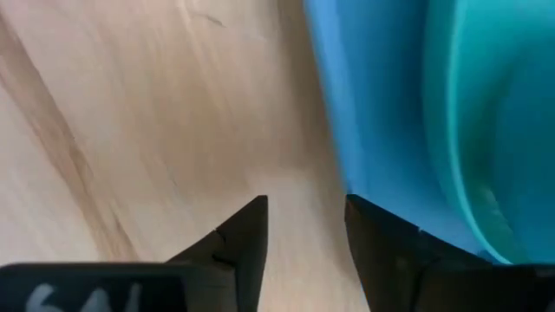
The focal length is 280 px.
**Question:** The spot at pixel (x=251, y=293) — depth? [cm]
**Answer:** 7.2cm

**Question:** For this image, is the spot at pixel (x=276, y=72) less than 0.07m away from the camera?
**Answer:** No

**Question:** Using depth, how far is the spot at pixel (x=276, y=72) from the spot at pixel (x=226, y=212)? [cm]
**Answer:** 6.5cm

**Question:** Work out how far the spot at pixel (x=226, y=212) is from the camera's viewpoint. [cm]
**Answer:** 12.7cm

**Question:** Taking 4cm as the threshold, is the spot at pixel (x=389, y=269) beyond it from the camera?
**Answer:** Yes

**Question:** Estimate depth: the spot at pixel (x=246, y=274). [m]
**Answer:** 0.067m

